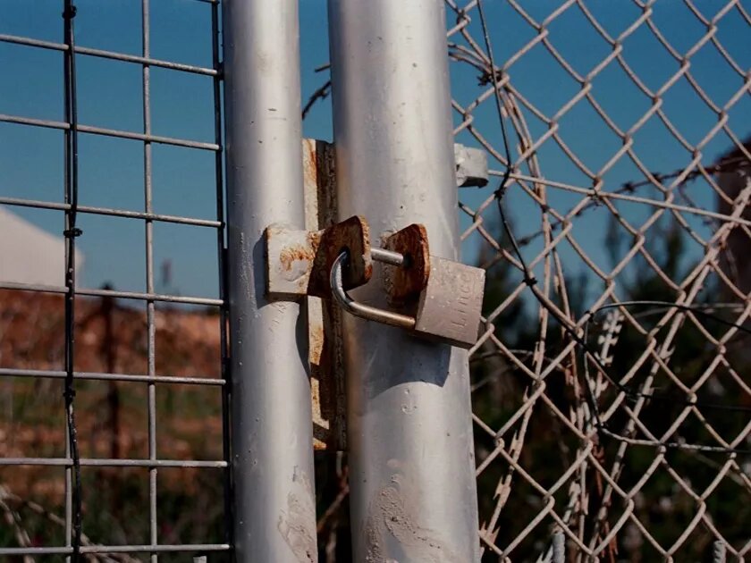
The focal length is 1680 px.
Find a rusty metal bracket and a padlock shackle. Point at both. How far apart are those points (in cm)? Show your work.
Rusty metal bracket: pixel (315, 257), depth ≈ 85.1 cm
Padlock shackle: pixel (361, 306), depth ≈ 82.1 cm
Offset across the image ≈ 3.4 cm
Depth offset = 85.1 - 82.1 = 3.0 cm
Distance = sqrt(offset across the image^2 + depth offset^2) = sqrt(3.4^2 + 3.0^2) = 4.5 cm
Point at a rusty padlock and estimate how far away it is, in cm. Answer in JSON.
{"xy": [434, 302], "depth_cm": 83.9}
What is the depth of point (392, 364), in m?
0.850
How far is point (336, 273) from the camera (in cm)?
82.6
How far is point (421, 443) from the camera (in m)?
0.844
